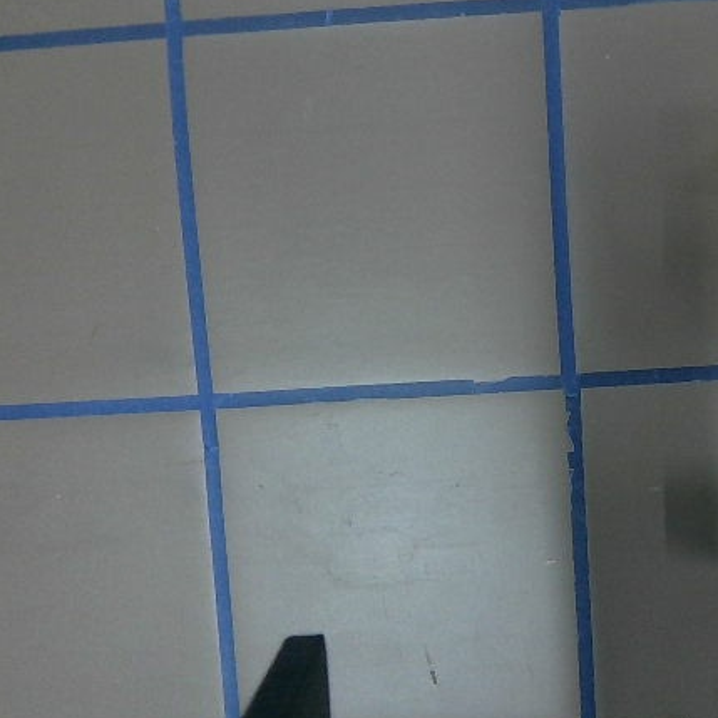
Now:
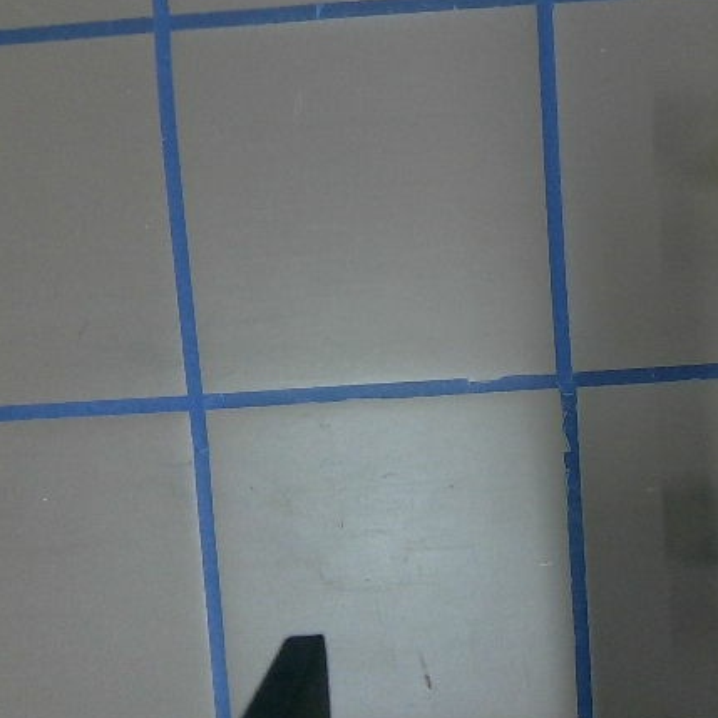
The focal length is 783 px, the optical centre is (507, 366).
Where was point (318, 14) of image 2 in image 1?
[328, 20]
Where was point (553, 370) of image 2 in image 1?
[557, 371]
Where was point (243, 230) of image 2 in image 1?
[253, 232]
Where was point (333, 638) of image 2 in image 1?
[340, 635]
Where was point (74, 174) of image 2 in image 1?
[87, 177]
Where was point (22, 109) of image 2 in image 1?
[36, 113]
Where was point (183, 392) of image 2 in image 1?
[193, 391]
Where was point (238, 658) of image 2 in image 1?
[246, 654]
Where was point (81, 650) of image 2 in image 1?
[92, 645]
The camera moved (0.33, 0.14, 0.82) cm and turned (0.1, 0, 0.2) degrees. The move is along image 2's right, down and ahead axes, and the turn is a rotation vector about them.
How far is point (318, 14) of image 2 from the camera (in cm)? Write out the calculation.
Match in image 1: (328, 20)
Lens distortion: small
With the camera's turn undone = (328, 20) rotated by (-0.1, 0, -0.2) degrees = (327, 22)
Shift in x = 327 - 318 = 9 px, too small to triangulate
Depth ≈ 47.2 cm
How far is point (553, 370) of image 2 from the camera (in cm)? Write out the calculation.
Match in image 1: (557, 371)
Lens distortion: small
With the camera's turn undone = (557, 371) rotated by (-0.1, 0, -0.2) degrees = (557, 372)
Shift in x = 557 - 553 = 4 px, too small to triangulate
Depth ≈ 49.7 cm
